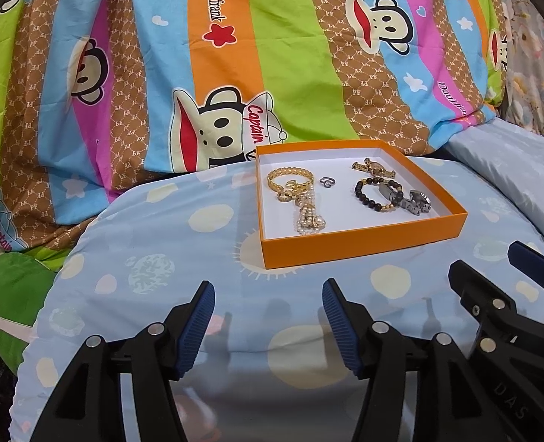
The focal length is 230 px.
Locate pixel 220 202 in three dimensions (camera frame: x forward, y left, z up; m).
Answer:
(0.267, 0.061, 0.022)

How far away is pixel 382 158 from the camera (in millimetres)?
324

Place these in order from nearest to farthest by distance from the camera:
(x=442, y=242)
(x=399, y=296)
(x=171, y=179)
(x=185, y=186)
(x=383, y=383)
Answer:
1. (x=383, y=383)
2. (x=399, y=296)
3. (x=442, y=242)
4. (x=185, y=186)
5. (x=171, y=179)

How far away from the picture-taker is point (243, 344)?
13.4cm

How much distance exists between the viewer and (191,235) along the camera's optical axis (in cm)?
22.5

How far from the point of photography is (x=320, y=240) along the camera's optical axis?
16.6cm

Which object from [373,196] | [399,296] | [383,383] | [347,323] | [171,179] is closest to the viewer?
[383,383]

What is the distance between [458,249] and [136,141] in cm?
54.2

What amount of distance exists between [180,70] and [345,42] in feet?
1.133

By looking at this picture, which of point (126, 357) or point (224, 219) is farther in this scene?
point (224, 219)

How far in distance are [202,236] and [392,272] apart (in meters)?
0.180

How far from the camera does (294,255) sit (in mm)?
174

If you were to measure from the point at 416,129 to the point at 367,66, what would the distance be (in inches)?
6.94

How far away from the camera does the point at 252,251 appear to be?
0.658 feet

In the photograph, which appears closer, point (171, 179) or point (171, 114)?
point (171, 179)

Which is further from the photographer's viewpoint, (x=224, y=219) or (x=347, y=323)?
(x=224, y=219)

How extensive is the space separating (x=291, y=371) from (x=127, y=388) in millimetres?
117

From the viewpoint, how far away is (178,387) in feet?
0.361

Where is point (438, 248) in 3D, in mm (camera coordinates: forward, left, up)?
(175, -159, -26)

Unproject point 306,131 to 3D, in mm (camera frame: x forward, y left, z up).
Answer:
(386, -62, 160)

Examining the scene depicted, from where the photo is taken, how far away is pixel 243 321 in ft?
0.486

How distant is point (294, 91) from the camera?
14.61 inches

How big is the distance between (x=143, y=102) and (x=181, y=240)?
1.166 ft
